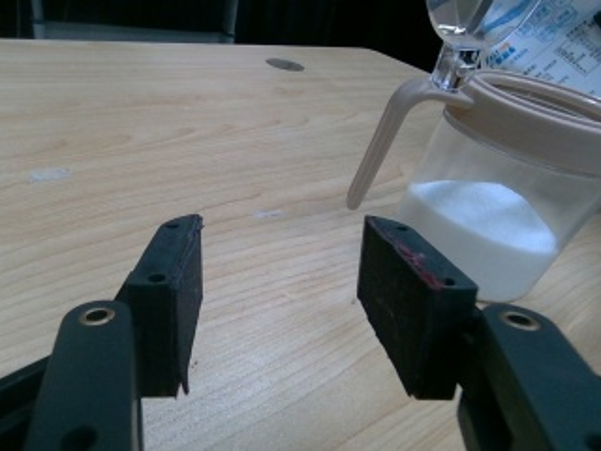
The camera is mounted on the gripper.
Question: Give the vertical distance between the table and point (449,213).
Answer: 3.9 cm

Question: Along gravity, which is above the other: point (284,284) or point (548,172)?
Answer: Point (548,172)

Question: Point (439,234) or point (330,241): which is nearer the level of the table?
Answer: Point (330,241)

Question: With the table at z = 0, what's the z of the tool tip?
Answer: 6.0 cm

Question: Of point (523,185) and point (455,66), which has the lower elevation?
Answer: Point (523,185)

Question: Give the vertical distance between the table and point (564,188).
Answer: 6.8 cm

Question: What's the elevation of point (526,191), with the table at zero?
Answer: 6.3 cm

